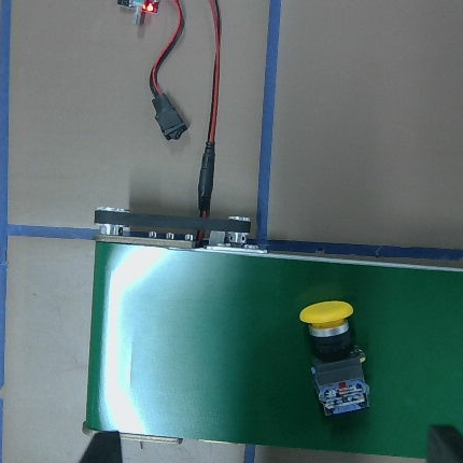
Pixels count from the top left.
* **left or right from the jaws to the yellow-capped button at (325, 314):** Right.
* **forward TCP travel left to the yellow-capped button at (325, 314):** 206 millimetres.
